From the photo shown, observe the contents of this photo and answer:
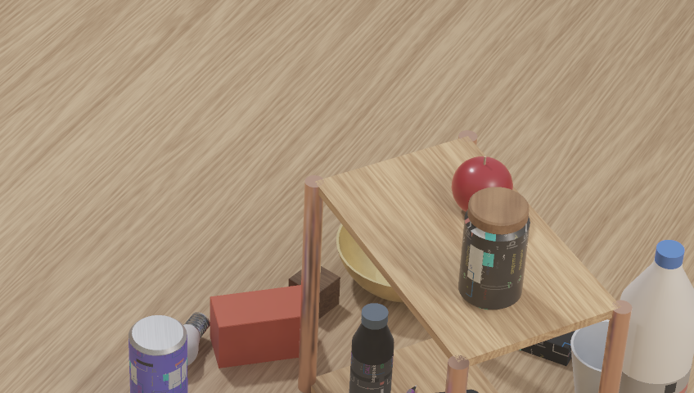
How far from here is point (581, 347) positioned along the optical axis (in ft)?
8.587

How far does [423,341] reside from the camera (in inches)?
105.53

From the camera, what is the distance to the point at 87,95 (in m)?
3.056

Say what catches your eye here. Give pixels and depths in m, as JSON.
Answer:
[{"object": "box", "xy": [255, 326], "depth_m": 2.617}, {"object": "bottle", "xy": [660, 326], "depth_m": 2.381}]

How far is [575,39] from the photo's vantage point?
3204mm

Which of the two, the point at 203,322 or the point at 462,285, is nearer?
the point at 462,285

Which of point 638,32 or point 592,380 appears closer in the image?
point 592,380

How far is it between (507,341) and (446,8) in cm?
109.1

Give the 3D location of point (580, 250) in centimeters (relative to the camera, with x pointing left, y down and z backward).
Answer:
(-29.7, 6.8, -284.1)

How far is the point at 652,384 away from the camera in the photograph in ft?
7.976

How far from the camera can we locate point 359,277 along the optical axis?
106.29 inches

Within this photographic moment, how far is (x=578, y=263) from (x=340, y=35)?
3.056 feet

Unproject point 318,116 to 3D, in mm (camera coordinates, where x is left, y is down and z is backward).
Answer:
(38, -109, -3038)

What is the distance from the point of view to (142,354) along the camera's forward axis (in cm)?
249.4

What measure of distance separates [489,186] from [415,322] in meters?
0.406

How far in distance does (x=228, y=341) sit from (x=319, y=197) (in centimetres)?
27.4

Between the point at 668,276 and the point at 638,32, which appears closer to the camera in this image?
the point at 668,276

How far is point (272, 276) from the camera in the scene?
277.9 cm
